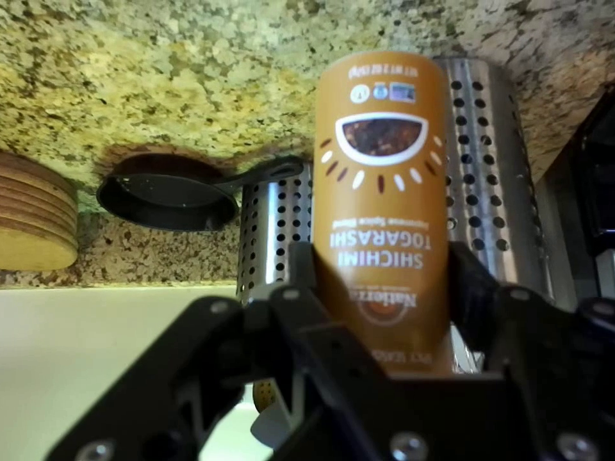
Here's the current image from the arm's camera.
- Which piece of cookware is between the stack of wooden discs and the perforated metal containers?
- A small black skillet is between the wooden discs and the metal containers.
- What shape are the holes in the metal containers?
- The holes in the metal containers are round.
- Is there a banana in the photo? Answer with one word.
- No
- What is the depth value of the small black skillet near (166, 192)? Measure in cm.
- about 56.1cm
